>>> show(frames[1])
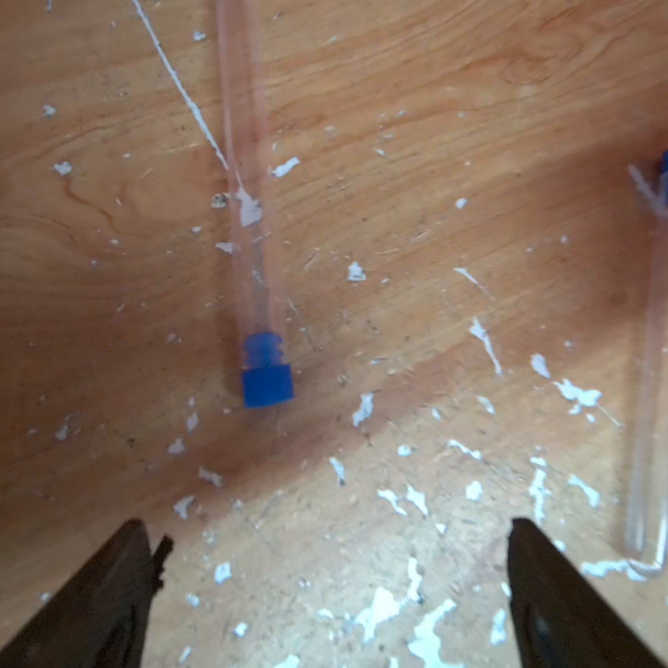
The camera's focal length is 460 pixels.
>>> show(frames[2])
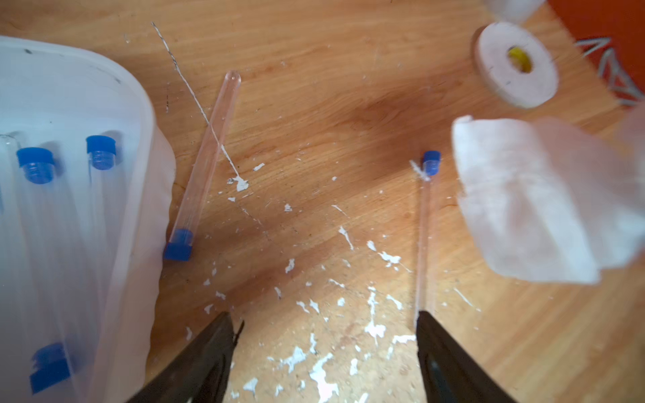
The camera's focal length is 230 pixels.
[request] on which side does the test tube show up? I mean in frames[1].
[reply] Right
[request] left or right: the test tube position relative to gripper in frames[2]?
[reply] Left
